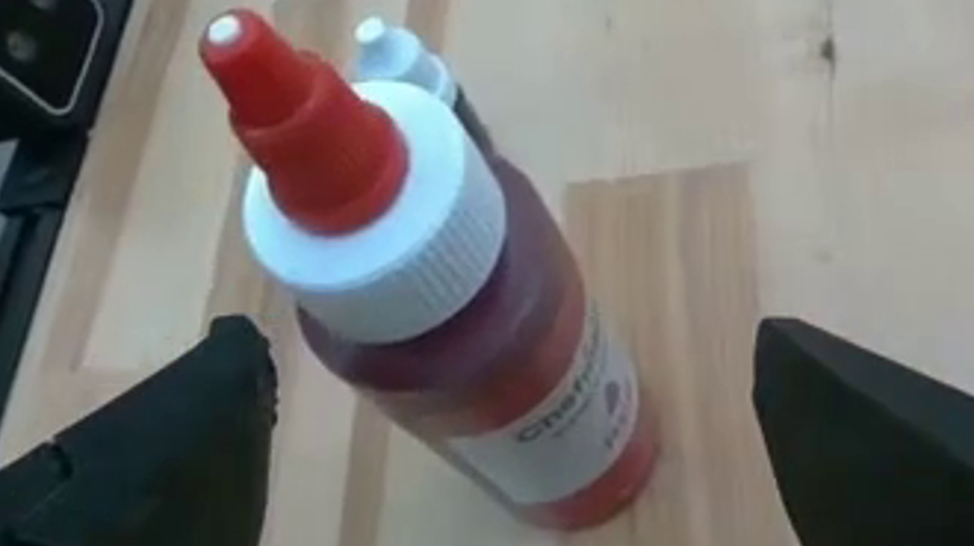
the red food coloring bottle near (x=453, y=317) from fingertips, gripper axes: left by 0.008 m / up by 0.004 m / forward by 0.002 m
